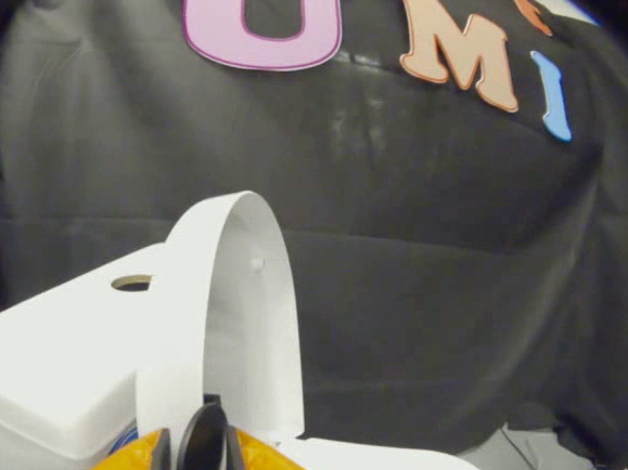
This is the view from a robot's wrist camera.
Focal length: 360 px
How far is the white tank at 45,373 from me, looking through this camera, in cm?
11.7 cm

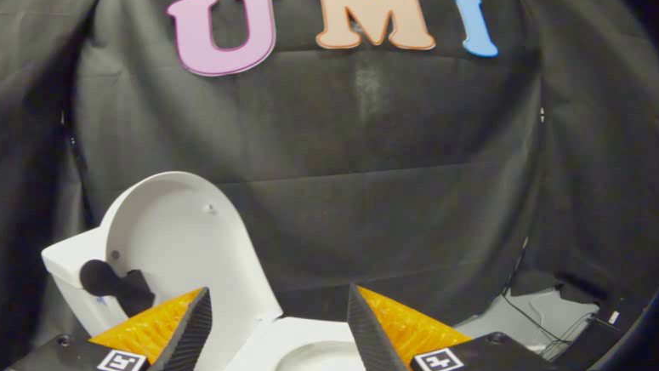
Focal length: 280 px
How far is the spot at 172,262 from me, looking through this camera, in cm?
35.7 cm

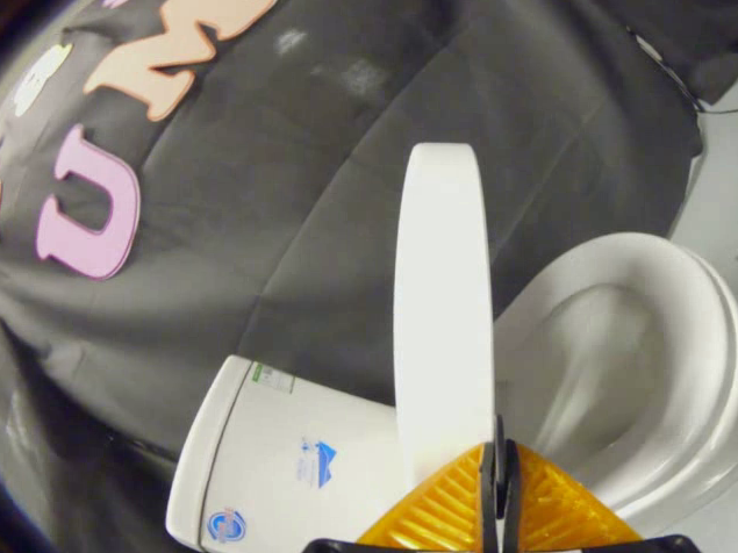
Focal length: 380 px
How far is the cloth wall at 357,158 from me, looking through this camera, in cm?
66.1 cm

